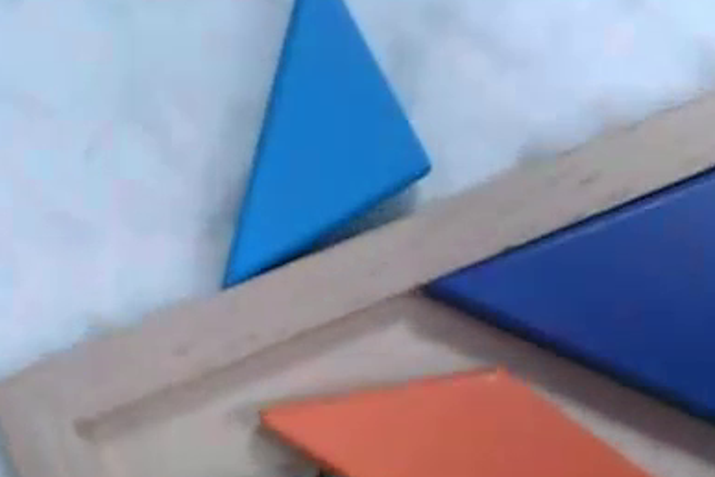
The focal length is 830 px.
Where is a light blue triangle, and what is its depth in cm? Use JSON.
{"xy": [324, 126], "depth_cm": 11.5}
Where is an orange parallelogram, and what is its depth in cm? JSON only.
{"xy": [508, 476], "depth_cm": 11.9}
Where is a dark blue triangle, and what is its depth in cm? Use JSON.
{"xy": [656, 302], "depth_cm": 12.0}
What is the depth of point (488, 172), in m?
0.13
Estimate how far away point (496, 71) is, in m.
0.13
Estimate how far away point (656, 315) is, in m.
0.12
